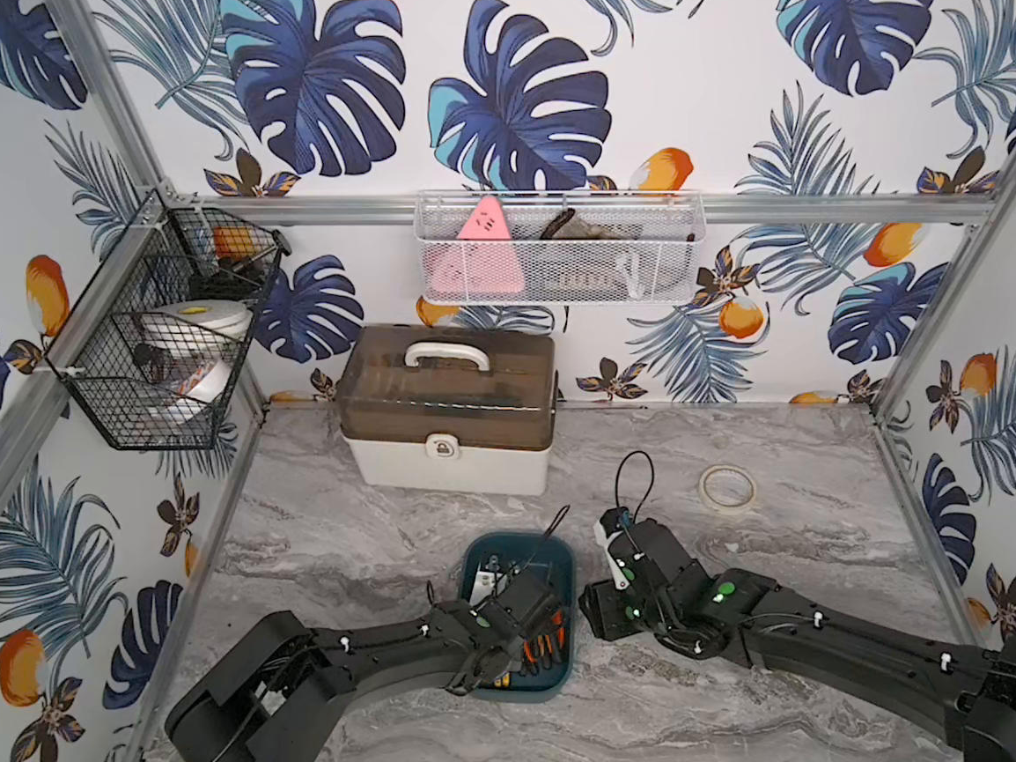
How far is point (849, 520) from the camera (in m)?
1.07
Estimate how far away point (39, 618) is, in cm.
72.9
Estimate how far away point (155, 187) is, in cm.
90.2
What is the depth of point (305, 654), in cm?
50.3
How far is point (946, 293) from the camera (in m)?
1.05
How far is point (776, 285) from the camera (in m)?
1.07
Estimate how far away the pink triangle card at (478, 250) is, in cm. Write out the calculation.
Actual span ≈ 11.5 cm
Edge pixels: (478, 207), (478, 293)
Apparent span = 293 − 207 = 86 px
Focal length ≈ 660 px
Distance = focal length × actual span ÷ apparent span = 660 × 11.5 ÷ 86 = 88.3 cm
